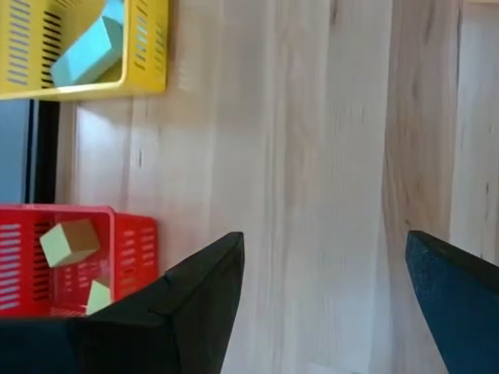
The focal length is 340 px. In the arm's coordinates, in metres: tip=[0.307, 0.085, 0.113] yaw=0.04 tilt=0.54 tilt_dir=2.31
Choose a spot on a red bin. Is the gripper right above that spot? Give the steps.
Red bin: pixel (11, 215)
Where the gripper would land: (383, 227)
Error right in the image: about -0.319 m
Error up in the image: about 0.008 m
Image right, in the arm's axes = (cos(yaw), sin(yaw)) = (cos(0.04), sin(0.04)) = (0.999, 0.040)
Image up, in the arm's axes = (-sin(yaw), cos(yaw)) = (-0.040, 0.999)
Move = error right * image right + error up * image up = -0.319 * (0.999, 0.040) + 0.008 * (-0.040, 0.999) = (-0.319, -0.005) m
Goal = tip + move = (0.307, 0.085) + (-0.319, -0.005) = (-0.012, 0.080) m
Length of the move = sqrt((-0.319)^2 + (-0.005)^2) = 0.319 m
Lined up (within 0.02 m)? 0.319 >= 0.02, so no
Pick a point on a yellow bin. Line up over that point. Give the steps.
Yellow bin: pixel (79, 47)
Where the gripper would land: (383, 227)
Error right in the image: about -0.249 m
Error up in the image: about 0.153 m
Image right, in the arm's axes = (cos(yaw), sin(yaw)) = (cos(0.04), sin(0.04)) = (0.999, 0.040)
Image up, in the arm's axes = (-sin(yaw), cos(yaw)) = (-0.040, 0.999)
Move = error right * image right + error up * image up = -0.249 * (0.999, 0.040) + 0.153 * (-0.040, 0.999) = (-0.255, 0.143) m
Goal = tip + move = (0.307, 0.085) + (-0.255, 0.143) = (0.052, 0.228) m
Length of the move = sqrt((-0.255)^2 + 0.143^2) = 0.292 m
Already lined up (within 0.02 m)? 0.292 >= 0.02, so no
